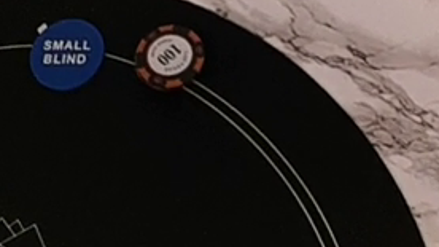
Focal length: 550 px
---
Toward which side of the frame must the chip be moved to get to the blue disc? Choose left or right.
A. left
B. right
A
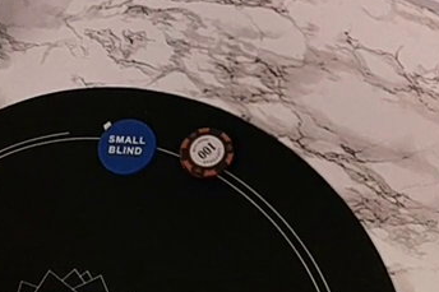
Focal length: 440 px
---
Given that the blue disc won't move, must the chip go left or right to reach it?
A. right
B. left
B
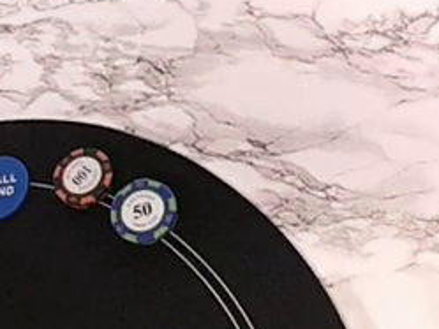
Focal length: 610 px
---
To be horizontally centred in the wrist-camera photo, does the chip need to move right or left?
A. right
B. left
A
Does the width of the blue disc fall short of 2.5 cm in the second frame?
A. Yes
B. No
B
